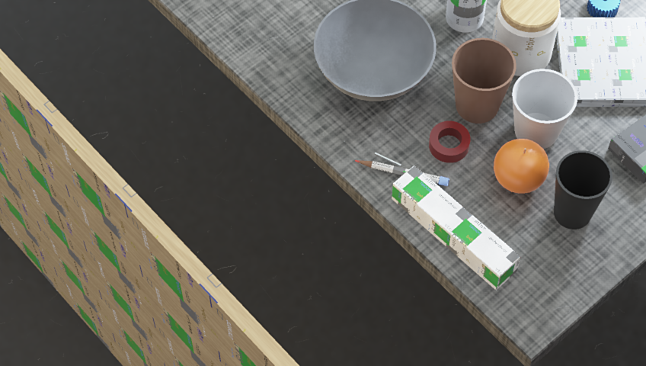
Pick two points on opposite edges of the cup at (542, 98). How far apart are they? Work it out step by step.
Real size ≈ 9.6 cm
Opposite edges: (527, 139), (554, 71)
Size in the image = √((554 − 527)² + (139 − 71)²) = 73 px
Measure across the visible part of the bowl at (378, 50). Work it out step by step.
Real size ≈ 16.4 cm
Opposite edges: (314, 50), (435, 50)
Size in the image = 435 − 314 = 121 px
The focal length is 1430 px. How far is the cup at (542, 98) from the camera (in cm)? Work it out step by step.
Distance from the camera = focal length × real size ÷ size in the image = 1430 × 9.6 ÷ 73 = 188.1 cm
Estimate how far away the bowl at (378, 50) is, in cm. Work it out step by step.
Distance from the camera = focal length × real size ÷ size in the image = 1430 × 16.4 ÷ 121 = 193.8 cm
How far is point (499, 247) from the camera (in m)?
1.80
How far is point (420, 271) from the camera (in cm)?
250.0
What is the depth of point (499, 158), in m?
1.85
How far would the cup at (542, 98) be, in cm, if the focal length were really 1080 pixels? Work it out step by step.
Distance from the camera = focal length × real size ÷ size in the image = 1080 × 9.6 ÷ 73 = 142.0 cm
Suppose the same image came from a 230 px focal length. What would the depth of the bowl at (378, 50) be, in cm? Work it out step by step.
Distance from the camera = focal length × real size ÷ size in the image = 230 × 16.4 ÷ 121 = 31.2 cm
